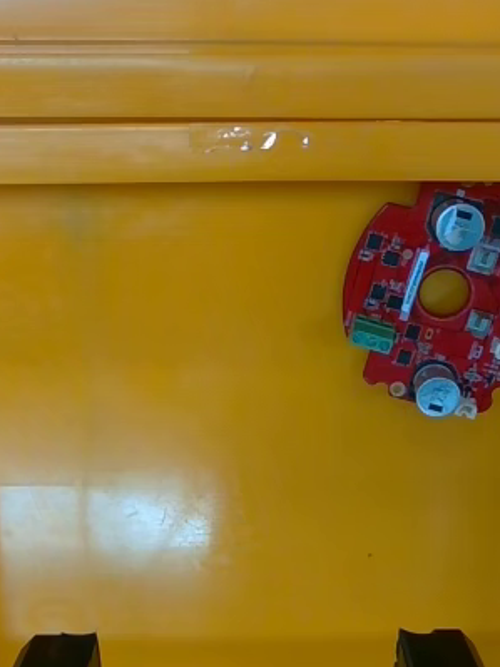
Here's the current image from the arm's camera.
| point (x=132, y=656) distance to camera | 12.8in |
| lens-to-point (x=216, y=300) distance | 10.0in |
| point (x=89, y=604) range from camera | 12.3in |
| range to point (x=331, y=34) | 8.7in |
